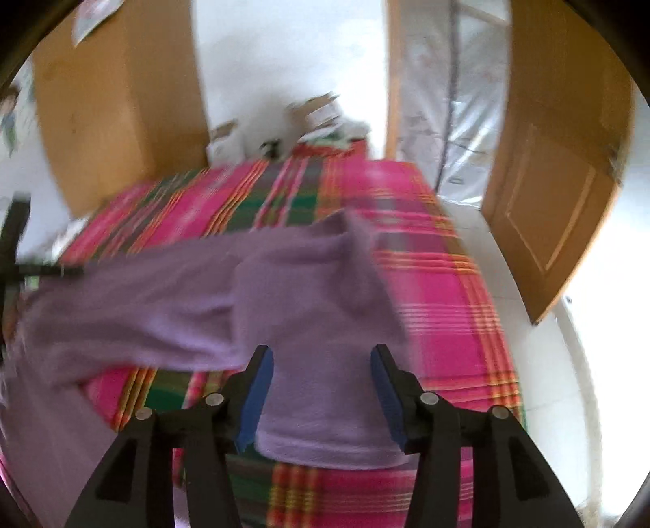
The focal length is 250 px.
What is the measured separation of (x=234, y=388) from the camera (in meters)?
0.08

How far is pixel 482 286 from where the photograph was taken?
8.12 inches

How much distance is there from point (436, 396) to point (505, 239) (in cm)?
163.5

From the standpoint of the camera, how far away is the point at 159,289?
204 mm

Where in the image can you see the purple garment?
(317, 284)

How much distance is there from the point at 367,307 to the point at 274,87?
130.7 cm

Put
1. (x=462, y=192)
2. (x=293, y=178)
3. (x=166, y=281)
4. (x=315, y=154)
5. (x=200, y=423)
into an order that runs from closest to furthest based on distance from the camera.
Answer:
1. (x=200, y=423)
2. (x=166, y=281)
3. (x=293, y=178)
4. (x=315, y=154)
5. (x=462, y=192)

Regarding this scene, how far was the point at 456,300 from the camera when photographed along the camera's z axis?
19.7cm

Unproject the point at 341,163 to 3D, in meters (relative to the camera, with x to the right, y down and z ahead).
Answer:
(0.035, -0.219, 0.412)

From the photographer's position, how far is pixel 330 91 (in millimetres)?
954

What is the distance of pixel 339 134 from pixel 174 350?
105.6 centimetres

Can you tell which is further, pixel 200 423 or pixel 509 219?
pixel 509 219

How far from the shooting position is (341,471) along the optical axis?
116mm

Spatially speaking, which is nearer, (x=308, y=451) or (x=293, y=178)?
(x=308, y=451)

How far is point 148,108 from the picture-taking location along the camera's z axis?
606mm

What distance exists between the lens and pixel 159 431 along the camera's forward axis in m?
0.06

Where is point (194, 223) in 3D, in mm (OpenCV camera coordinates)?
(-175, -84, 303)

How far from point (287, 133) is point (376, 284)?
1.28 meters
